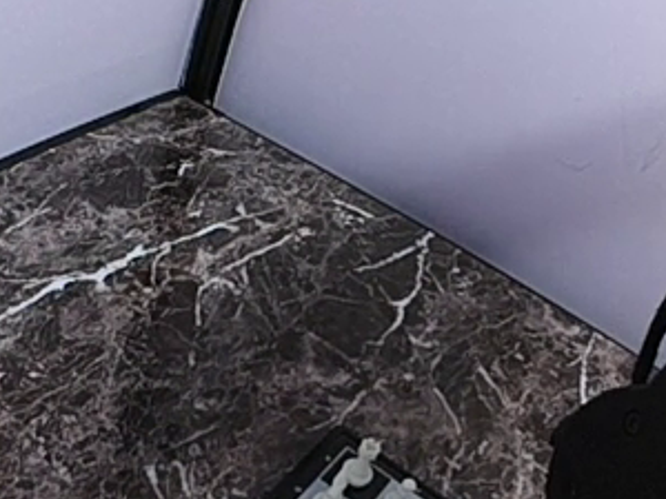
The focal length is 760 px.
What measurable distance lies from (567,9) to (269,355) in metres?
0.402

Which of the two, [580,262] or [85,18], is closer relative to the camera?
[85,18]

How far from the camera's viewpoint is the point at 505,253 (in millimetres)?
754

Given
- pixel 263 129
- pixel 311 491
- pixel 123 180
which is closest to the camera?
pixel 311 491

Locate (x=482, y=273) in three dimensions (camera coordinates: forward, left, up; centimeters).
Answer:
(67.1, -13.3, -2.1)

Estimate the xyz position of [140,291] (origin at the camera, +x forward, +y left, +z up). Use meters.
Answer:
(0.515, 0.132, -0.027)

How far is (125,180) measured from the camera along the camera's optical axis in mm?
619

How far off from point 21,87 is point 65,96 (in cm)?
6.3

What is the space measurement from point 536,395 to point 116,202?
358 millimetres

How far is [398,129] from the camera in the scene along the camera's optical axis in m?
0.762

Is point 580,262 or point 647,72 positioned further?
point 580,262

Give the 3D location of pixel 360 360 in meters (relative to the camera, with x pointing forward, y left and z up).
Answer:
(0.526, -0.019, -0.077)

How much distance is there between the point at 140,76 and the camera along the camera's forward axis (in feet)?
2.479

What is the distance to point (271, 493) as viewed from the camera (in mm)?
395

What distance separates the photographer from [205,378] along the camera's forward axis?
469 mm

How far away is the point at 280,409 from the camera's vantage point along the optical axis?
0.466 meters

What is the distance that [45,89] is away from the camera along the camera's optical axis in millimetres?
636

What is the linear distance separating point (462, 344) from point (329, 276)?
116mm

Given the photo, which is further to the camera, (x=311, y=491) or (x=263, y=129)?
(x=263, y=129)

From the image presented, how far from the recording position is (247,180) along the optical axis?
674 millimetres

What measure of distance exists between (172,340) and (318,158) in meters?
0.378

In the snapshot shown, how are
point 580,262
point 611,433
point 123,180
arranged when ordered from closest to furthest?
1. point 611,433
2. point 123,180
3. point 580,262

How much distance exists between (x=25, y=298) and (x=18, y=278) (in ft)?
0.069
